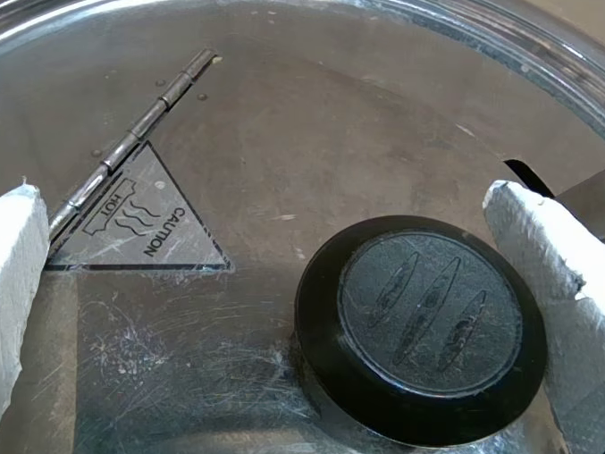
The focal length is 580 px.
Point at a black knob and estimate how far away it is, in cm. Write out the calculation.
Position in the image: (421, 339)
Opposite edges: (328, 240), (510, 422)
Size in the image = sqrt((510 - 328)^2 + (422 - 240)^2) = 257 px
Real size ≈ 4.2 cm
Depth = focal length * real size / size in the image = 580 * 4.2 / 257 = 9.5 cm
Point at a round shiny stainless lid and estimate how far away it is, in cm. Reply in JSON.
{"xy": [409, 66], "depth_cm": 16.1}
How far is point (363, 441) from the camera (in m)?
0.11
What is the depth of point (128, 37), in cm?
16.7
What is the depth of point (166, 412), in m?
0.11
